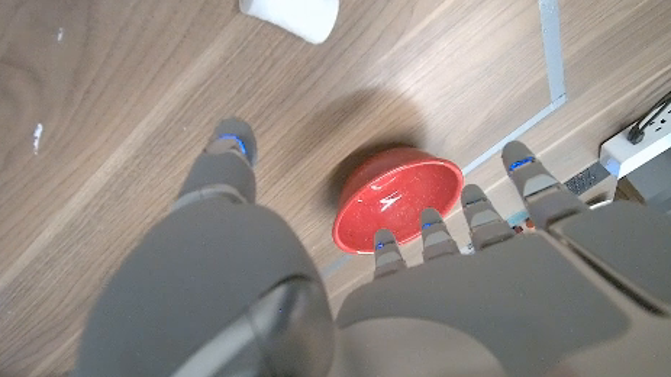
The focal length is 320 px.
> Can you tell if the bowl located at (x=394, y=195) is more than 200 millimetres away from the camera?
Yes.
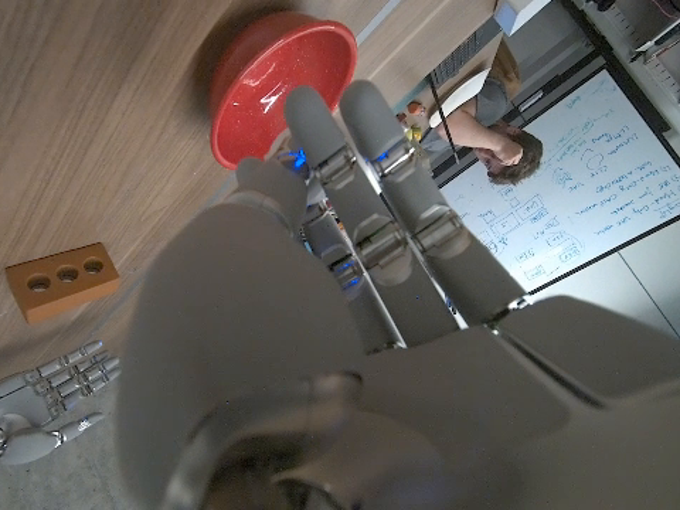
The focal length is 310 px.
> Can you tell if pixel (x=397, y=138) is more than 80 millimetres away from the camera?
Yes.
